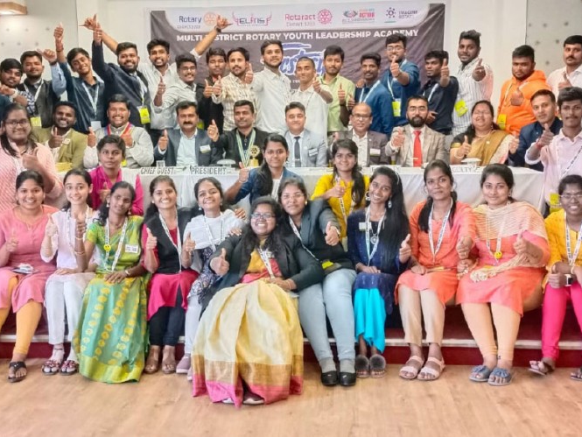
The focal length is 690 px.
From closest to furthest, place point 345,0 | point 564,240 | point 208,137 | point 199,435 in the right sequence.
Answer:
point 199,435
point 564,240
point 208,137
point 345,0

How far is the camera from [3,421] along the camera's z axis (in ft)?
9.98

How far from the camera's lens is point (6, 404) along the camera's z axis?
128 inches

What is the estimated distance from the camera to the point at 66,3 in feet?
25.3

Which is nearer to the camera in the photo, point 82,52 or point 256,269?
point 256,269

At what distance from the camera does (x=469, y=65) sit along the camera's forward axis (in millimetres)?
5381

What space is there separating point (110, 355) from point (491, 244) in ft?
6.93

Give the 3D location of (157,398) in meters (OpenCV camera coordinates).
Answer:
(-0.64, 0.87, 3.33)

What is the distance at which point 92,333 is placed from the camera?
3.57 meters

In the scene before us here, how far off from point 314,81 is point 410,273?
1.97 metres

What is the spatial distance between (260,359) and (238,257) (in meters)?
0.67

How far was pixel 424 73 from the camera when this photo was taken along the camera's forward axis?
294 inches

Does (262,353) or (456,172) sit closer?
(262,353)

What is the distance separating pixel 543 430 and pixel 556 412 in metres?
0.21

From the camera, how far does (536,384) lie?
341 centimetres

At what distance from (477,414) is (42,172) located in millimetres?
2813

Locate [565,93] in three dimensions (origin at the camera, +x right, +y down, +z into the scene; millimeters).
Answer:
(1609, -733, 4043)

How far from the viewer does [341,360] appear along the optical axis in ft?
11.5

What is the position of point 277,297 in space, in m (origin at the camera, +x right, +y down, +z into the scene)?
(-0.07, 0.39, 3.42)

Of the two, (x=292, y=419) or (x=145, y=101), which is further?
(x=145, y=101)

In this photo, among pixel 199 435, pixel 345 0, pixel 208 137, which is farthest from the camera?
pixel 345 0

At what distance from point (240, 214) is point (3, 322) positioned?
56.3 inches

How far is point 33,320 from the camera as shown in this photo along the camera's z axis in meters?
3.71
